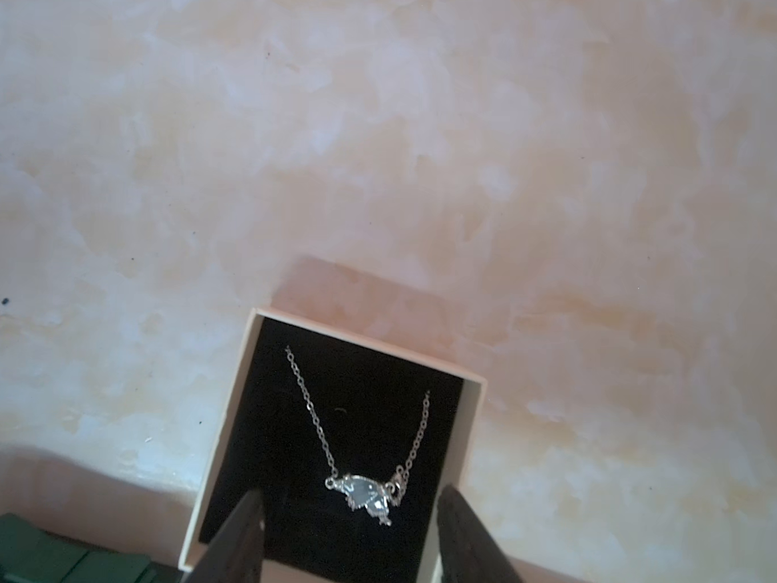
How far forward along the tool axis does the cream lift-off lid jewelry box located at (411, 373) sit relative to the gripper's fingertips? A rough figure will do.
roughly 3 in

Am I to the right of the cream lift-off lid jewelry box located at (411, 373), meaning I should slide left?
no

